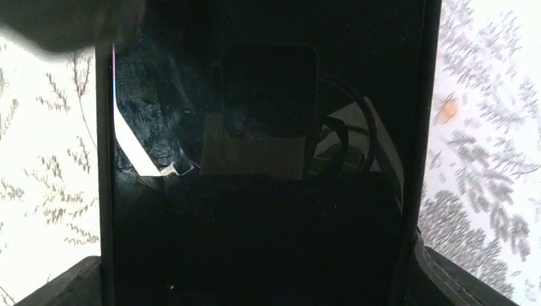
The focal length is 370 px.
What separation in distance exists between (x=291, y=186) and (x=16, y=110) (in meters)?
0.150

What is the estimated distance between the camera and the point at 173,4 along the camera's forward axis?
7.7 centimetres

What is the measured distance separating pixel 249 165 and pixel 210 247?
22mm

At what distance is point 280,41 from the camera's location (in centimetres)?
8.2

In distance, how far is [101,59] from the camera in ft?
0.254

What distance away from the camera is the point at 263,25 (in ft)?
0.264

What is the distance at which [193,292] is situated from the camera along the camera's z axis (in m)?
0.087

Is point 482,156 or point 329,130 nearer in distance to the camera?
point 329,130

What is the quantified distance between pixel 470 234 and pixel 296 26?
0.752ft

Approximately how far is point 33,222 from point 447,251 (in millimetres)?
243

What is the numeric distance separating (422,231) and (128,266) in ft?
0.672

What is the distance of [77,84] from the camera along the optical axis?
0.173 metres

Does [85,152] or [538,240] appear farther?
[538,240]

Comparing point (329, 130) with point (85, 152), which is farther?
point (85, 152)

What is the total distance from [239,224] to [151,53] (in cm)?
4.4

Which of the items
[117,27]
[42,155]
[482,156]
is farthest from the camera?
[482,156]

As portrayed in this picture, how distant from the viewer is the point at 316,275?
9.0 cm

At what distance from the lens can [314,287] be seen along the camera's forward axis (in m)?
0.090

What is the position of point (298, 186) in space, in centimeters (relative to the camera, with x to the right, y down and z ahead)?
(0.7, 0.8, 8.7)

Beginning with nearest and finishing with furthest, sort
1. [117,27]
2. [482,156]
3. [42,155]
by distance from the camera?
1. [117,27]
2. [42,155]
3. [482,156]

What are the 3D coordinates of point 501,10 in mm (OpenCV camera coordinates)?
(162, -100, 262)

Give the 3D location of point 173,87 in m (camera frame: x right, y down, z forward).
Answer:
(-0.022, -0.014, 0.080)

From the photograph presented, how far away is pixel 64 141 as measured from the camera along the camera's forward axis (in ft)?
0.562
